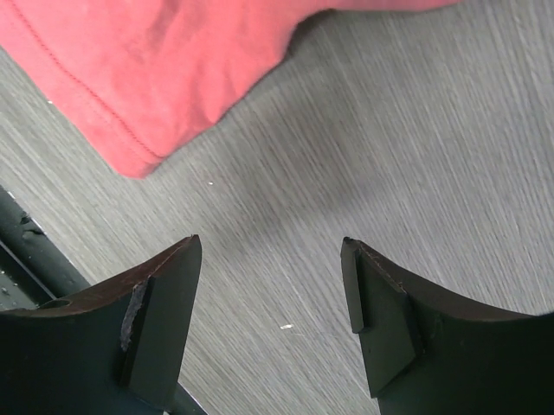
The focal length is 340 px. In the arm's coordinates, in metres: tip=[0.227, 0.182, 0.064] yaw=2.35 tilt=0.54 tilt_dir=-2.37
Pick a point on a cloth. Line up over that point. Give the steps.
Cloth: pixel (144, 73)
Where the gripper would land: (273, 208)
Offset right in the image ≈ -0.060 m
Offset up in the image ≈ 0.073 m
Image right, in the arm's axes = (cos(yaw), sin(yaw)) = (cos(2.35), sin(2.35)) = (-0.703, 0.711)
Image up, in the arm's axes = (-sin(yaw), cos(yaw)) = (-0.711, -0.703)
Move = offset right · image right + offset up · image up = -0.060 · (-0.703, 0.711) + 0.073 · (-0.711, -0.703) = (-0.010, -0.094) m
New position = tip + move = (0.227, 0.182) + (-0.010, -0.094) = (0.217, 0.088) m
Length of the move = √((-0.010)² + (-0.094)²) = 0.095 m
Lined up before moving (within 0.02 m)? 0.095 ≥ 0.02, so no
